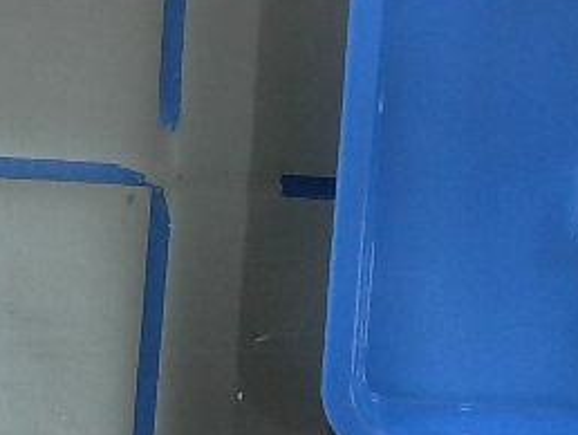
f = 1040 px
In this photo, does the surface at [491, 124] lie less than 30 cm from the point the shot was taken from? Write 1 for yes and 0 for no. 0
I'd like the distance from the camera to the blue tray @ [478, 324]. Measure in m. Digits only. 0.519
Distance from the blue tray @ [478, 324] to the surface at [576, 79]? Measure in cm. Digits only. 12.4
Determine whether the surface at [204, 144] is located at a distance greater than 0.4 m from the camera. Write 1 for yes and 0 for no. 1
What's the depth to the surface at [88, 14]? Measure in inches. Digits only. 18.8
